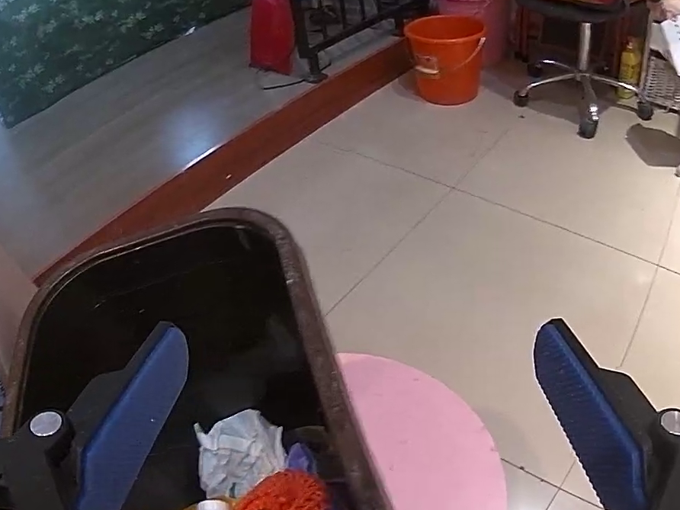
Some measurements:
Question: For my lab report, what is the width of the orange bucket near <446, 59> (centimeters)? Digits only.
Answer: 25.7

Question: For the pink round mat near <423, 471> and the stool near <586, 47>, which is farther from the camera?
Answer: stool

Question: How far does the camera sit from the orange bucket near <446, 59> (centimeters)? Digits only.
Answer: 148.3

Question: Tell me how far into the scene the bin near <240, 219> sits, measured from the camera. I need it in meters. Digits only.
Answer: 0.312

